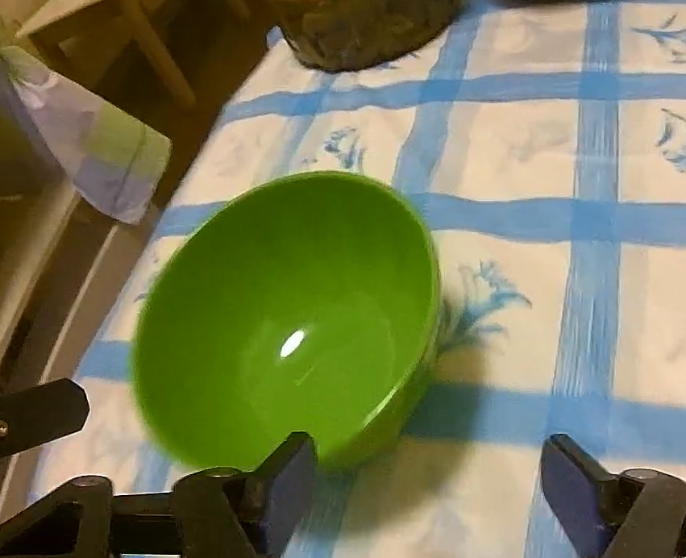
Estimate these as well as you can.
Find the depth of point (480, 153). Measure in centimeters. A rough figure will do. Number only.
37
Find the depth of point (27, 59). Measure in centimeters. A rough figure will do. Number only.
70
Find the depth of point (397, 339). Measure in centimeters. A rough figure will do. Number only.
29
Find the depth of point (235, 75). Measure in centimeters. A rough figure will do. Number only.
152
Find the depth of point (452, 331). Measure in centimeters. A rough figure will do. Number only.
30
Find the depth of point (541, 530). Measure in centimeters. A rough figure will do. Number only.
23
